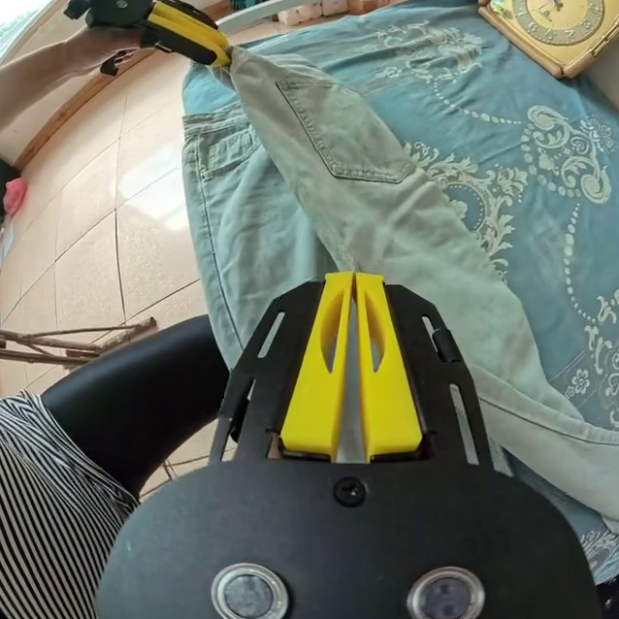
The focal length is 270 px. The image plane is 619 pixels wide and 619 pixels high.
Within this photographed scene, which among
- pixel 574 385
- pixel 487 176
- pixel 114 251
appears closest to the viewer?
pixel 574 385

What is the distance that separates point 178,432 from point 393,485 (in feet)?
1.288

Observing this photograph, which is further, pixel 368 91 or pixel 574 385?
pixel 368 91

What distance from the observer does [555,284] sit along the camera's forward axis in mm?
298

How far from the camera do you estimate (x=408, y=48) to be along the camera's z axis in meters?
0.397

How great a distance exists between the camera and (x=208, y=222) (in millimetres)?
394

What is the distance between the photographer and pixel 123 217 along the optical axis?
4.104 feet

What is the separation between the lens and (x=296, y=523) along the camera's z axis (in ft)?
0.144

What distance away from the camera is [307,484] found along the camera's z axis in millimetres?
50

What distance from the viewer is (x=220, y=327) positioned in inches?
14.33

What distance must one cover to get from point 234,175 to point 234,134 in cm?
9.9

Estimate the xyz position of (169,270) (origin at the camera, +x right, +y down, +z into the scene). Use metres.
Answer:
(-0.620, -0.159, 1.124)

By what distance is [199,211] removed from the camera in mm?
399

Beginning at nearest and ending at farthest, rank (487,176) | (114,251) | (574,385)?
(574,385) → (487,176) → (114,251)

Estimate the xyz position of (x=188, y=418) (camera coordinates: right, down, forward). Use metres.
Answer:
(-0.173, 0.153, 0.357)

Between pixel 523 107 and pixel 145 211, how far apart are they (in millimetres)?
1544

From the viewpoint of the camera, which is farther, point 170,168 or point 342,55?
point 170,168

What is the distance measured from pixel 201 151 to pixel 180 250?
79.7 cm

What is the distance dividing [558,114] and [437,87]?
280 millimetres

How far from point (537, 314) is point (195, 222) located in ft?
1.730

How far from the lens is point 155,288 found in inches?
44.36

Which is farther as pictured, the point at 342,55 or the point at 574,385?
the point at 342,55

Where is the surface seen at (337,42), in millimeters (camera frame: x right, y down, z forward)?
(37, -603, 434)
